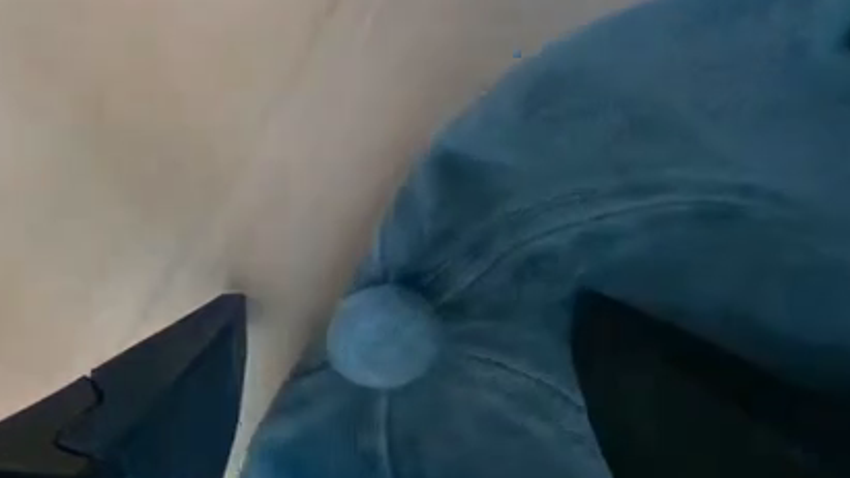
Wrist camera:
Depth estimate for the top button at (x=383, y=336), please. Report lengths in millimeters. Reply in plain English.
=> The top button at (x=383, y=336) sits about 92 millimetres away.
